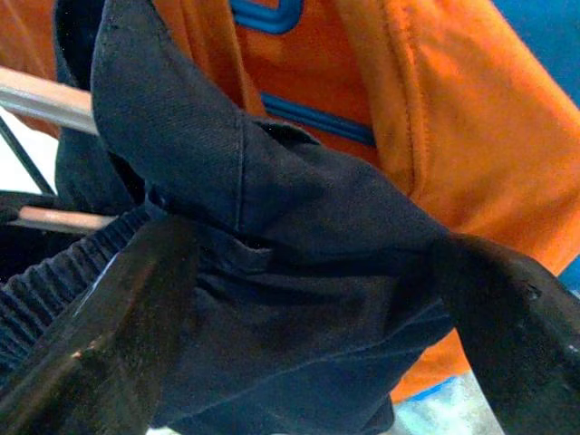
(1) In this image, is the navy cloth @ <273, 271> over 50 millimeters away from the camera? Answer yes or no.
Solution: Yes.
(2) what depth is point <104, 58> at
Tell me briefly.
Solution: About 83 millimeters from the camera.
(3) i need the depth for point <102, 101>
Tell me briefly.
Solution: Roughly 84 millimeters.
